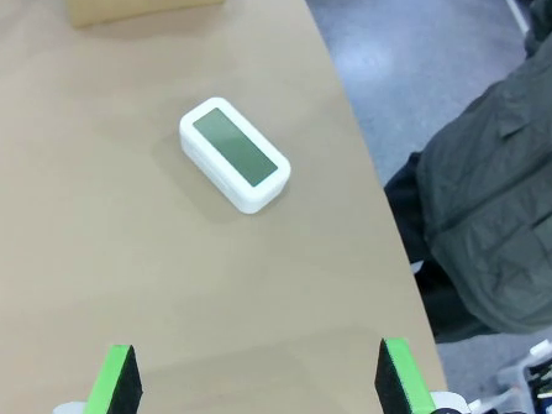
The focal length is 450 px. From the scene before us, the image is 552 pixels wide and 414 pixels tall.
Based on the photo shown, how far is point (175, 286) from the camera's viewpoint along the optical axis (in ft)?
1.594

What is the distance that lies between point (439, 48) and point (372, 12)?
1.195ft

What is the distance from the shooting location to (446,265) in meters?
0.706

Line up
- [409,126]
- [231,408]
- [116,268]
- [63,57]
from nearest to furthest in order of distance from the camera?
[231,408] → [116,268] → [63,57] → [409,126]

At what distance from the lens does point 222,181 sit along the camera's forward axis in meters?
0.509

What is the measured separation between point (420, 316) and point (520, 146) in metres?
0.247

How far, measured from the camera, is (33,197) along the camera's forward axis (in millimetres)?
497

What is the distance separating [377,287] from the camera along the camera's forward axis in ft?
1.714

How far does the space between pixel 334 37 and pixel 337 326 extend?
5.482 ft

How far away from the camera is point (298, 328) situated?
0.490 meters

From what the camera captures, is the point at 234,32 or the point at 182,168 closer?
the point at 182,168

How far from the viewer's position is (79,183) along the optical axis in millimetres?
513

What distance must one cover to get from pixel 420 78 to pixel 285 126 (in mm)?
1534

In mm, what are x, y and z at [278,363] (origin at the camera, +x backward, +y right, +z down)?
(-471, 4, 170)

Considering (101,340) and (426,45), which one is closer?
(101,340)

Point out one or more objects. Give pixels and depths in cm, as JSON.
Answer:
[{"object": "bare clock", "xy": [235, 155], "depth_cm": 50.8}]

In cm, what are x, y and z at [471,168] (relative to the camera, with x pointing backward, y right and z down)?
(-60.0, 27.7, -5.6)

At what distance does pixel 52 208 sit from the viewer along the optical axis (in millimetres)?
496
